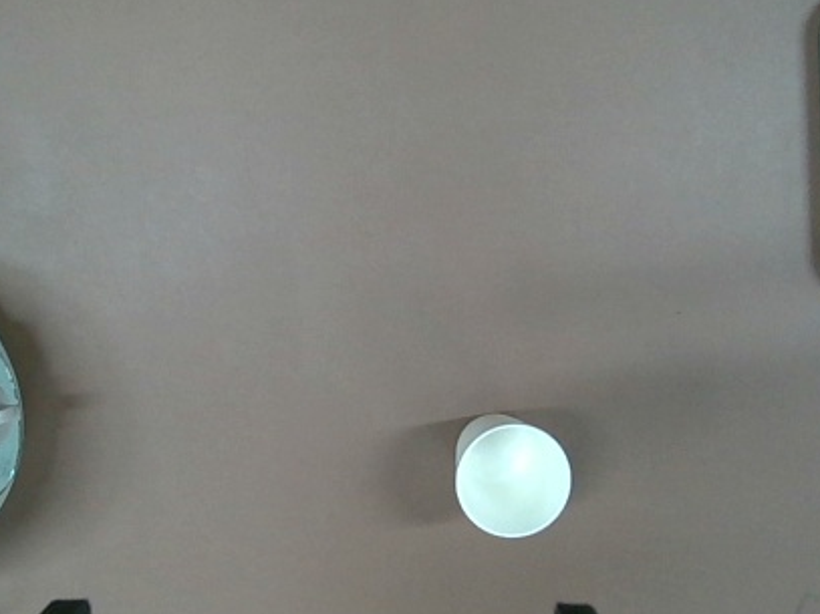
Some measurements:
**How much is the width of the cup located at (510, 468)?
1. 0.110 m
2. 0.076 m**
2

